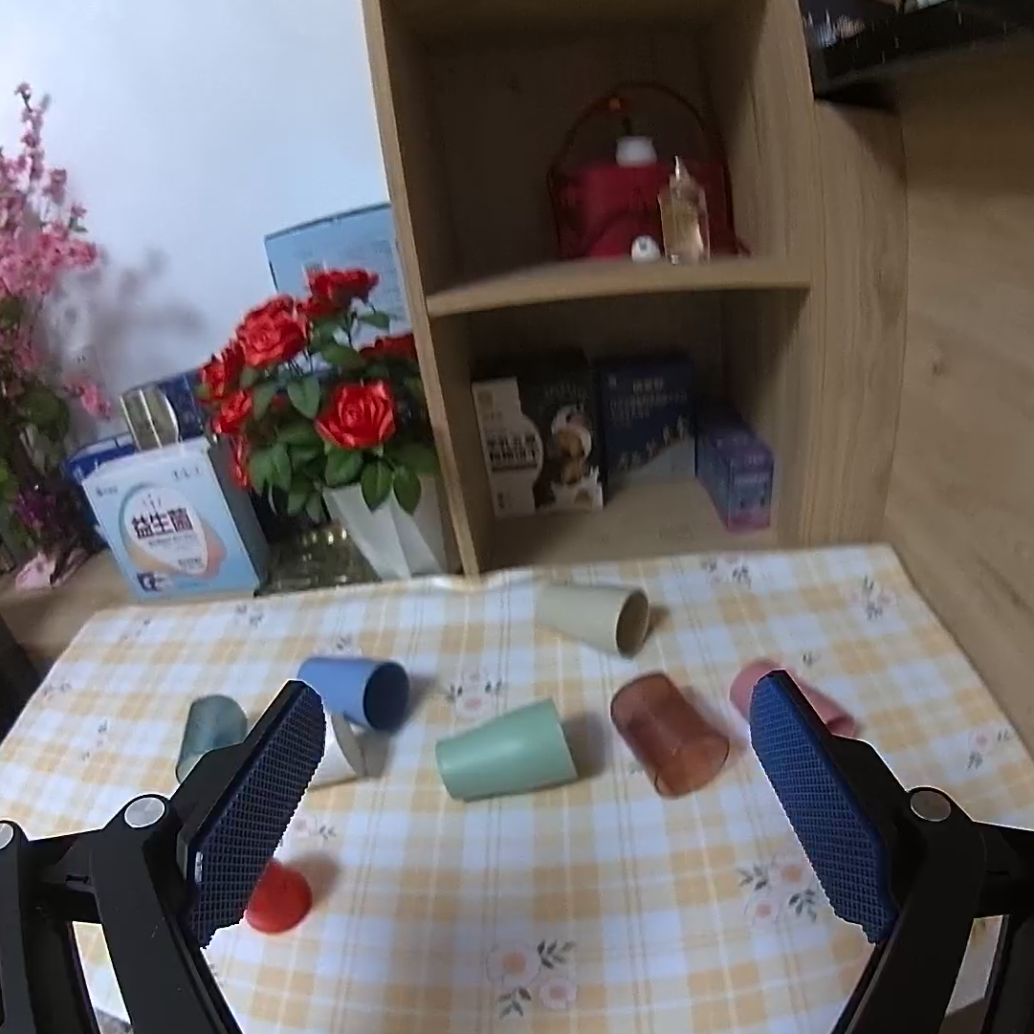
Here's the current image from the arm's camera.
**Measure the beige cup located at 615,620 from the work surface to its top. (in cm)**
7.1 cm

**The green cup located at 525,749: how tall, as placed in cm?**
7.0 cm

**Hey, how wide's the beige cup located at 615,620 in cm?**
6.1 cm

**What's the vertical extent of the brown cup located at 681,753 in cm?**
6.7 cm

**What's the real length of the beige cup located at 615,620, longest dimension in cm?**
12.1 cm

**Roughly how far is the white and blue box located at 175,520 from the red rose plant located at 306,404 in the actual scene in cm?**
41.9 cm

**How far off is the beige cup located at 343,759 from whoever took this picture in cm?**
46.3 cm

